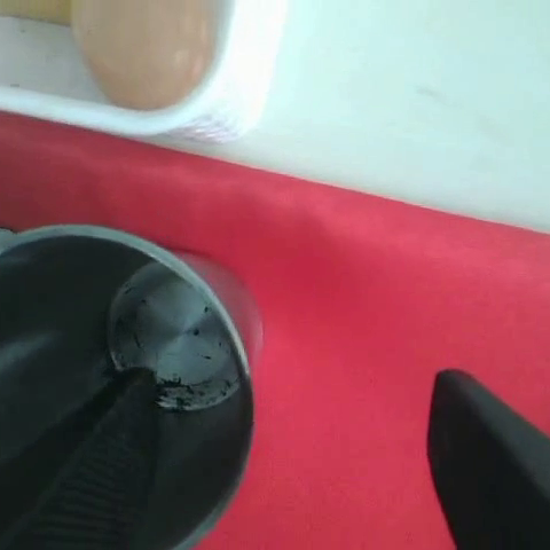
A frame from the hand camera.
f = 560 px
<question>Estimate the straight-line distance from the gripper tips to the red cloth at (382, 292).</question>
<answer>71 millimeters</answer>
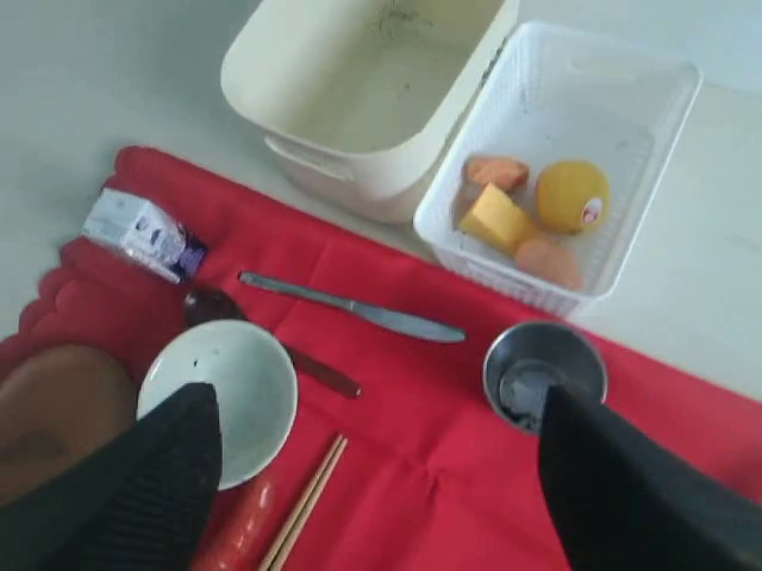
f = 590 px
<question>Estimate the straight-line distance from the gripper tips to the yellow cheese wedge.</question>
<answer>374 millimeters</answer>
